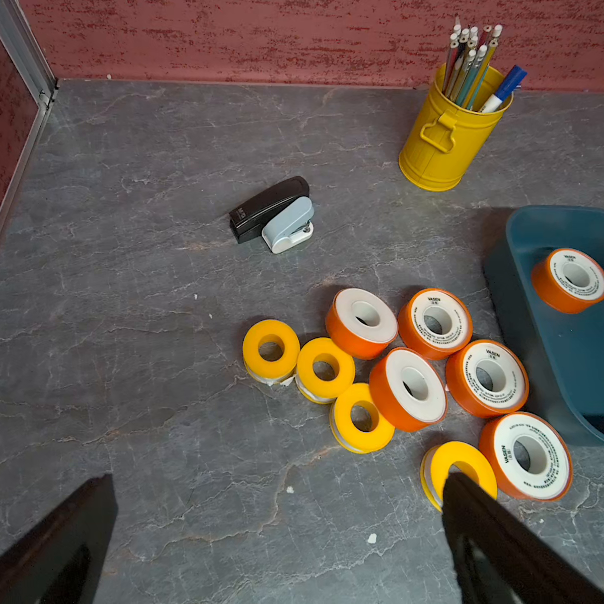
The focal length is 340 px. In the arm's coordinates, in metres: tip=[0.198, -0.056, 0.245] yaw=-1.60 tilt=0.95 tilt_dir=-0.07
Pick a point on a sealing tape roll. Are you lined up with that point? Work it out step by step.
Sealing tape roll: pixel (542, 483)
Going straight down, the gripper lands at: (261, 489)
Error right in the image ≈ 0.249 m
Error up in the image ≈ 0.003 m
Image right, in the arm's axes = (cos(yaw), sin(yaw)) = (cos(-1.60), sin(-1.60)) = (-0.029, -1.000)
Image up, in the arm's axes = (-sin(yaw), cos(yaw)) = (1.000, -0.029)
Move = error right × image right + error up × image up = 0.249 × (-0.029, -1.000) + 0.003 × (1.000, -0.029) = (-0.004, -0.249) m
Goal = tip + move = (0.198, -0.056) + (-0.004, -0.249) = (0.194, -0.305) m
Length of the move = √((-0.004)² + (-0.249)²) = 0.249 m
Lined up (within 0.02 m)? 0.249 ≥ 0.02, so no
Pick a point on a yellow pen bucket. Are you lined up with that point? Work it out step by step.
Yellow pen bucket: pixel (448, 135)
Going straight down, the gripper lands at: (261, 489)
Error right in the image ≈ 0.216 m
Error up in the image ≈ 0.348 m
Image right, in the arm's axes = (cos(yaw), sin(yaw)) = (cos(-1.60), sin(-1.60)) = (-0.029, -1.000)
Image up, in the arm's axes = (-sin(yaw), cos(yaw)) = (1.000, -0.029)
Move = error right × image right + error up × image up = 0.216 × (-0.029, -1.000) + 0.348 × (1.000, -0.029) = (0.342, -0.226) m
Goal = tip + move = (0.198, -0.056) + (0.342, -0.226) = (0.540, -0.282) m
Length of the move = √(0.342² + (-0.226)²) = 0.410 m
Lined up (within 0.02 m)? 0.410 ≥ 0.02, so no
